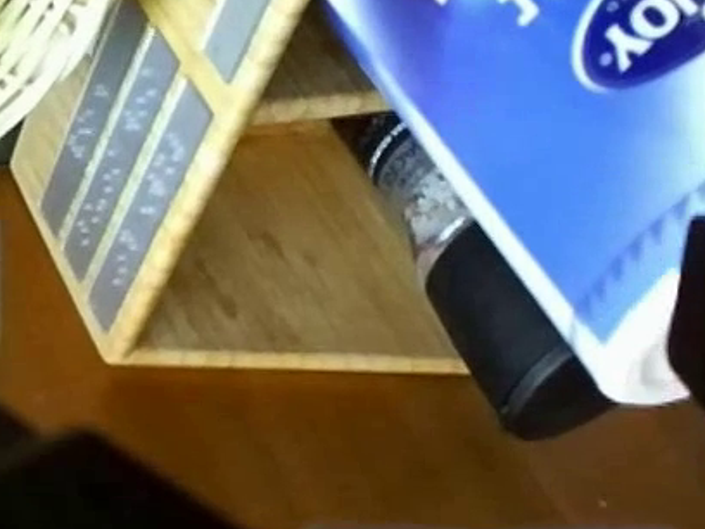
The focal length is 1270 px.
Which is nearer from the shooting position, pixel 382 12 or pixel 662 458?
pixel 382 12

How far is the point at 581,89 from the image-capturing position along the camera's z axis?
0.793 ft

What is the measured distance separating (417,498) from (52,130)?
152 mm

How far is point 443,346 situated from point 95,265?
11.6 centimetres

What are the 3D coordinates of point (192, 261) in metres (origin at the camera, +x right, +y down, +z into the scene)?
(-0.051, -0.001, 0.402)

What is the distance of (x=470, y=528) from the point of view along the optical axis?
1.245 feet

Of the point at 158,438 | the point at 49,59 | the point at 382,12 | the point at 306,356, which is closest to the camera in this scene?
the point at 382,12

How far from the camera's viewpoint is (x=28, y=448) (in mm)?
98

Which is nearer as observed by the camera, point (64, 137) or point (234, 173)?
point (64, 137)

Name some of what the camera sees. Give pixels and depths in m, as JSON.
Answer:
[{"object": "wooden organizer", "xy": [282, 263], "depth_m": 0.419}, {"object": "blue creamer canister", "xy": [610, 95], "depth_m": 0.238}]

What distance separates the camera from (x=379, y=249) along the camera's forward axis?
0.439 metres

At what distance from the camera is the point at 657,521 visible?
41.6 cm

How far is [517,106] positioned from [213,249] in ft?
0.588

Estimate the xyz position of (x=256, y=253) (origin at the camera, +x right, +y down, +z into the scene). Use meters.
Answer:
(-0.032, -0.004, 0.417)

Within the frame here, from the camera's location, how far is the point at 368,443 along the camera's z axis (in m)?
0.386

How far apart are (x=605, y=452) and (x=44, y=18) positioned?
0.230 m

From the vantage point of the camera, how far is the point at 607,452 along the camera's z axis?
0.430 metres

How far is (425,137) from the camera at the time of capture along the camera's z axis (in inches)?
10.73
